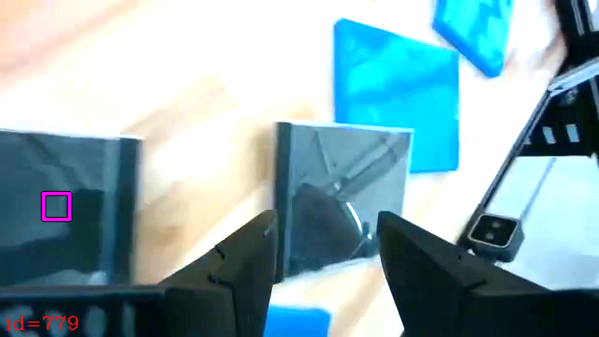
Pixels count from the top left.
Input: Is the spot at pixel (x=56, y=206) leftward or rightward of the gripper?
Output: left
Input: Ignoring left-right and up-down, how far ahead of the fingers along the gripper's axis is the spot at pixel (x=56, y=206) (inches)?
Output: 2.0
